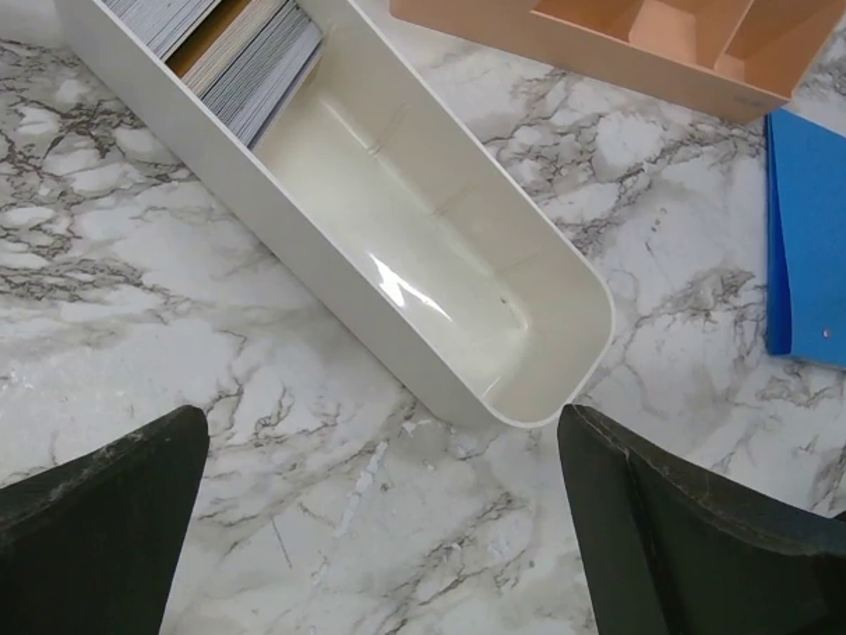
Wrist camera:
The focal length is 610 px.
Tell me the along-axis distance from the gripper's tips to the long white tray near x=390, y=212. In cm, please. Roughly 22.0 centimeters.
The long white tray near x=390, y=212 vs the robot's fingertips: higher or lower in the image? Higher.
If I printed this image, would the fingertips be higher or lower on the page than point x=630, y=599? Higher.
